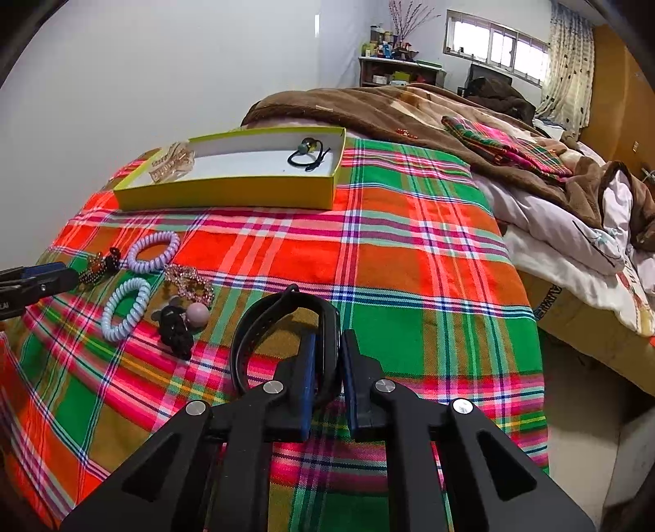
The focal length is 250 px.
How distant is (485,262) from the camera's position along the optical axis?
6.84 inches

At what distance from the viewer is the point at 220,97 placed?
0.911 m

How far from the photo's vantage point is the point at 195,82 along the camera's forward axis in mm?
753

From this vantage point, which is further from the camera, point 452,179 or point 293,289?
point 452,179

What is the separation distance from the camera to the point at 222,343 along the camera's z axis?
0.136 metres

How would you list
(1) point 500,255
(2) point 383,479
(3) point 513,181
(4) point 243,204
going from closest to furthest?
(2) point 383,479
(1) point 500,255
(4) point 243,204
(3) point 513,181

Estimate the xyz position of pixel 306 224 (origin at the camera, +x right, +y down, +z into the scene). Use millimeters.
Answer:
(-15, -41, 204)

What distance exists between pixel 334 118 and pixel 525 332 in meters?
0.484

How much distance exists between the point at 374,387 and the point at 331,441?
4.9cm

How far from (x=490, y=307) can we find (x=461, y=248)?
0.058 meters

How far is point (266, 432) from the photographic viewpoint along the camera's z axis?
0.064m

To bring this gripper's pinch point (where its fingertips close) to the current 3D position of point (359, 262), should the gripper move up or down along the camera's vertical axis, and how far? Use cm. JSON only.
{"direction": "up", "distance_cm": 4.5}

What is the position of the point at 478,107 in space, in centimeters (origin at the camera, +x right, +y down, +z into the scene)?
(101.3, -110.0, 115.8)

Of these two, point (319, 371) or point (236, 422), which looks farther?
point (319, 371)

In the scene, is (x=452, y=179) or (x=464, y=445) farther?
(x=452, y=179)

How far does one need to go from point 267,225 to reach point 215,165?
17.4cm

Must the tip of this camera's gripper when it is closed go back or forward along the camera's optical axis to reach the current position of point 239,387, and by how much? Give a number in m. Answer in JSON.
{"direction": "back", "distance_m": 0.021}

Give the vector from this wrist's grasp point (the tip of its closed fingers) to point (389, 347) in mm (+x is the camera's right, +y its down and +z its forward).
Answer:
(35, 4, 5)

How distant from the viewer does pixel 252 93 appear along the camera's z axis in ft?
3.439

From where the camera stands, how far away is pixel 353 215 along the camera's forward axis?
0.692 feet

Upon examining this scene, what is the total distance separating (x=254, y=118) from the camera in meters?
0.497

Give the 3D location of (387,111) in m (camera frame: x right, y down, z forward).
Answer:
(0.158, -0.418, 0.535)

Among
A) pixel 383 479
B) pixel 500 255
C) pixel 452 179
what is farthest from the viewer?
pixel 452 179

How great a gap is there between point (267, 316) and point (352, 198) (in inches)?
5.83

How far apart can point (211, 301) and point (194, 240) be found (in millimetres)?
72

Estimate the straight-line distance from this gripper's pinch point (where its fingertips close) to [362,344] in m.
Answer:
0.021

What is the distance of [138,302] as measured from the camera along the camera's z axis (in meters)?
0.137
